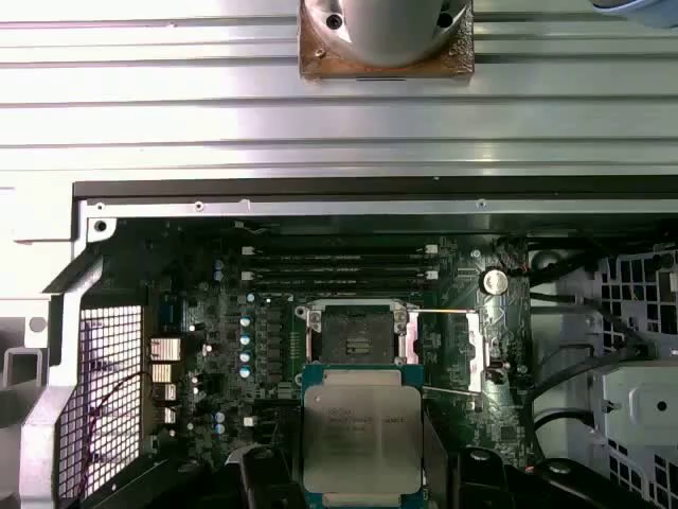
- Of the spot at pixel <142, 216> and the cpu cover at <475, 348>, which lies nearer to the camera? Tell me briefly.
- Looks like the spot at pixel <142, 216>.
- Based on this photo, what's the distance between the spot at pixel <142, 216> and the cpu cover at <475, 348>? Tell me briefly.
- 233 mm
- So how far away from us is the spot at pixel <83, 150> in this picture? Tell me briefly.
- Roughly 379 mm.
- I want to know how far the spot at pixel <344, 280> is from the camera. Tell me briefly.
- About 349 mm.
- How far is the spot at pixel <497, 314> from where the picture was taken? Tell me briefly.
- Looks like 346 mm.
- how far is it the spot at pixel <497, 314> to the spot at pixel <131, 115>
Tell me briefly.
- Straight line: 367 mm.
